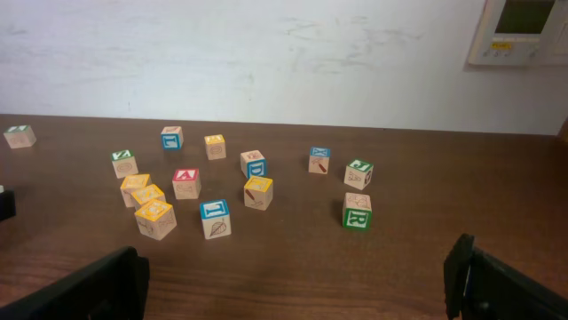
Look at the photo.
- left or right of the jaws: the cube at pixel column 214, row 209
- left
- If we only count the gripper's forward direction, how far is the cube at pixel column 214, row 209 from the fingertips? In cm, please.
- about 20.3 cm
